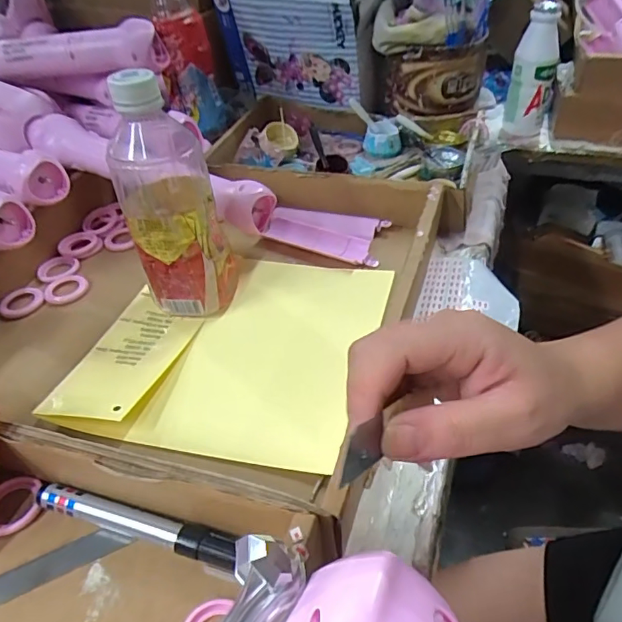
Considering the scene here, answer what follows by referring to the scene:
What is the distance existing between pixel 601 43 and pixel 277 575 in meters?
0.73

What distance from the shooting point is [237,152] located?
0.60 metres

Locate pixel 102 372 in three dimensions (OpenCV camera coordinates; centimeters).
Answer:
(-15.6, 4.7, 39.0)

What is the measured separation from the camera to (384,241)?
1.638ft

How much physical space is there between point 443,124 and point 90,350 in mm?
482

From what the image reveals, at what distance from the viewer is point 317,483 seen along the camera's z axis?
31.2 centimetres

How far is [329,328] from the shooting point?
409mm

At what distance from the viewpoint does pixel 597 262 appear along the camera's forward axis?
2.596ft

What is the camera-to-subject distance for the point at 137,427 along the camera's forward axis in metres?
0.35

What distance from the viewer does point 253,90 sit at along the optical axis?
679 mm

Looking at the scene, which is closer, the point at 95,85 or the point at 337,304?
the point at 337,304

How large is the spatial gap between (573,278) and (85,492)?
0.78 m

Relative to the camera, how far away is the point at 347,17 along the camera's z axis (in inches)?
22.19

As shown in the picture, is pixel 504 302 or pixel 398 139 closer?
pixel 504 302

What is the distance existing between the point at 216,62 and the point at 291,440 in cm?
50.9

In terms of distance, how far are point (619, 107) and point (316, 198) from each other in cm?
39.9

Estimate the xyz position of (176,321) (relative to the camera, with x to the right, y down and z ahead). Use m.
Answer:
(-0.112, 0.010, 0.434)

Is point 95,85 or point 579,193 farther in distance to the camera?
point 579,193

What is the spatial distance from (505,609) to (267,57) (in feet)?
2.07

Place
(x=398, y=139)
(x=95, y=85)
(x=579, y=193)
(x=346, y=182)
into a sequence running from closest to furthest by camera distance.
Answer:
1. (x=346, y=182)
2. (x=95, y=85)
3. (x=398, y=139)
4. (x=579, y=193)

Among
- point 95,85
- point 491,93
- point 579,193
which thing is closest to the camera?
point 95,85

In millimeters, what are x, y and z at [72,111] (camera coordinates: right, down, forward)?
(-266, -224, 596)

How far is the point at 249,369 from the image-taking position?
1.268ft
